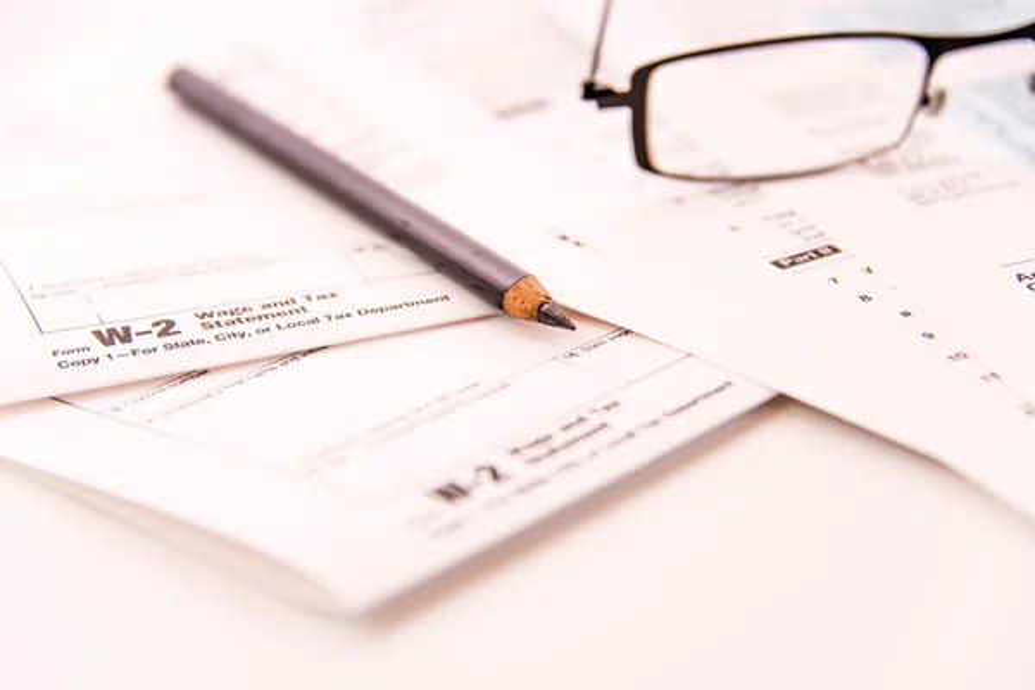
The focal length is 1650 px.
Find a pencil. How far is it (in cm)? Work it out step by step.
Location: (376, 202)
Endpoints: (169, 75), (573, 326)
Size in pixels = √((573 − 169)² + (326 − 75)²) = 476 px
Physical size ≈ 7.7 cm
Distance from the camera = focal length × physical size ÷ size in pixels = 1650 × 7.7 ÷ 476 = 26.7 cm
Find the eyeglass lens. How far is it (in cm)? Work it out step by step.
Location: (784, 106)
Endpoints: (649, 130), (925, 78)
Size in pixels = √((925 − 649)² + (130 − 78)²) = 281 px
Physical size ≈ 5.2 cm
Distance from the camera = focal length × physical size ÷ size in pixels = 1650 × 5.2 ÷ 281 = 30.5 cm
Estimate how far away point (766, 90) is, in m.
0.310
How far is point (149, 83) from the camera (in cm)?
31.8
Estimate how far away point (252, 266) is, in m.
0.260
